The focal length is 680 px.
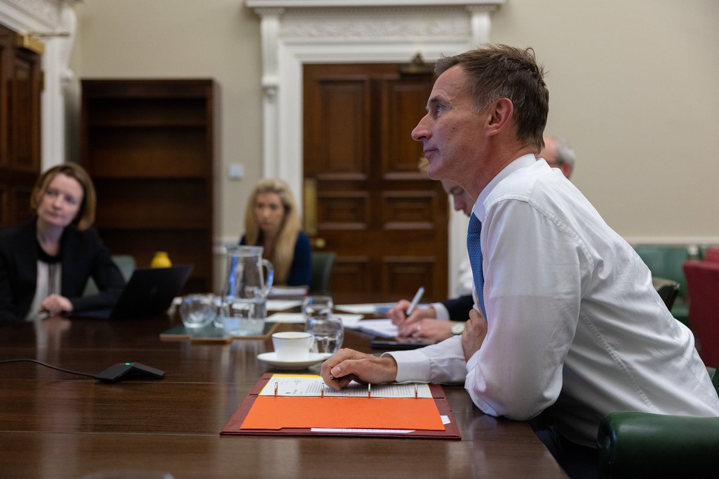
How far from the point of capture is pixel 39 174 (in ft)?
14.7

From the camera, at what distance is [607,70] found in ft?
16.5

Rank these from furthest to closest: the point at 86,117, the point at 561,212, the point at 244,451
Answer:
the point at 86,117 > the point at 561,212 > the point at 244,451

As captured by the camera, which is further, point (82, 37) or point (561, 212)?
point (82, 37)

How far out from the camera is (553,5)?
502 centimetres

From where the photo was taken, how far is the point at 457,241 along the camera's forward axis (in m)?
5.02

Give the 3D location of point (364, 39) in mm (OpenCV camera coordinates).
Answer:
(38, -1481, 5039)

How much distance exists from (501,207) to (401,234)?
4057 millimetres

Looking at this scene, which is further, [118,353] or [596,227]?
[118,353]

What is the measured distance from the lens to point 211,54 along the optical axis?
5.12 m

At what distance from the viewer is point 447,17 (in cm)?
497

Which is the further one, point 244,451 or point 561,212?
point 561,212

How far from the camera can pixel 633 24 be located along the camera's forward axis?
500 centimetres

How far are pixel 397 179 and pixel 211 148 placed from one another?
1.38 metres

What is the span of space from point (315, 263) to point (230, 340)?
1851mm

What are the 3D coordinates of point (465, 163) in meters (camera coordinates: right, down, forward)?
(0.19, -0.14, 1.25)

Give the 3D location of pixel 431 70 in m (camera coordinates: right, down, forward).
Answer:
(0.53, -1.24, 4.99)

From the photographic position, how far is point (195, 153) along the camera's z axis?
509 cm

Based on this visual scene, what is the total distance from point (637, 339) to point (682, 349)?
108 millimetres

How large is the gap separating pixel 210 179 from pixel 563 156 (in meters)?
2.77

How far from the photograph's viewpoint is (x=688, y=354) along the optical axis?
47.8 inches

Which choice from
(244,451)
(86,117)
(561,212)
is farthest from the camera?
(86,117)

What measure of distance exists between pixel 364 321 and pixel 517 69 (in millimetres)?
1135
